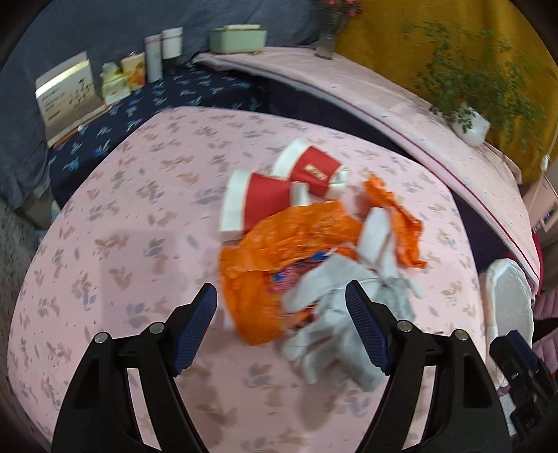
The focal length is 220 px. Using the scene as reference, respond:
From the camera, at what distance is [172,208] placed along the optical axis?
233 mm

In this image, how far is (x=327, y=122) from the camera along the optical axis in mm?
565

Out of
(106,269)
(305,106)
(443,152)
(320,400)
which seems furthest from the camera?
(305,106)

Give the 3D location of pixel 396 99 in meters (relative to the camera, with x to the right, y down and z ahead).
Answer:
(0.394, -0.430, 0.556)

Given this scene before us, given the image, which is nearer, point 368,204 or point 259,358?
point 259,358

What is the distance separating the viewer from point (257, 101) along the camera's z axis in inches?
25.58

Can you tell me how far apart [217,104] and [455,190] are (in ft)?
2.15

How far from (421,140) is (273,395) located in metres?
0.52

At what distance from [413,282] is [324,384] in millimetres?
131

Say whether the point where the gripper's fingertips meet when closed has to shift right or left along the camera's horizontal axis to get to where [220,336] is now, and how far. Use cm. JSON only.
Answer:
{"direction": "left", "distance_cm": 5.1}

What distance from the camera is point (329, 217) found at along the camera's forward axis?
0.621 ft

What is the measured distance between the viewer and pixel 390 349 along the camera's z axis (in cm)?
6.3

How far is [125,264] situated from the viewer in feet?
0.60

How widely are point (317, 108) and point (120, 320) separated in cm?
66.3

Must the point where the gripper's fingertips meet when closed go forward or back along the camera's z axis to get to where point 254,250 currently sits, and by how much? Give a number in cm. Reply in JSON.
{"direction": "forward", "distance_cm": 3.8}

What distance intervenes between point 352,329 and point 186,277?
15.4cm

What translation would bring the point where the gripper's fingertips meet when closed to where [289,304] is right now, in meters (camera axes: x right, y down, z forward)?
(0.008, 0.026, 0.029)

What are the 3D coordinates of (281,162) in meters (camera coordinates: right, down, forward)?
(0.003, -0.073, 0.239)

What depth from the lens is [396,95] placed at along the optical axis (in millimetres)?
598

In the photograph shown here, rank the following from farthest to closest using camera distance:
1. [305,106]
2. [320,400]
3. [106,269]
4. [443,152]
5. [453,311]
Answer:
[305,106] → [443,152] → [453,311] → [106,269] → [320,400]

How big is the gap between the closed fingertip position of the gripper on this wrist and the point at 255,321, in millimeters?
43

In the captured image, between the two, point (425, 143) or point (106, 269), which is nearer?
point (106, 269)

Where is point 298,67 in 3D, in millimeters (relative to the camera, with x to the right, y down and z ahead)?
(62, -518, 560)

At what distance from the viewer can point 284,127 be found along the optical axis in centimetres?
36.1

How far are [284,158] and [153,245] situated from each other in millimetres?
177

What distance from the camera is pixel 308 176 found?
242 mm

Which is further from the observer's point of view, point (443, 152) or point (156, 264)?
point (443, 152)
